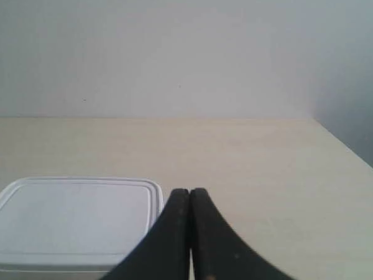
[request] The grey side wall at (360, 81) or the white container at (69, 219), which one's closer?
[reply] white container
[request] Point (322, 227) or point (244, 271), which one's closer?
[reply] point (244, 271)
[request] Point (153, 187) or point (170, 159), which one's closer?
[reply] point (153, 187)
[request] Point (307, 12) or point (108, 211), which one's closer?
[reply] point (108, 211)
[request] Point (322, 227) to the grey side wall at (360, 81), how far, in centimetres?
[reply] 44.2
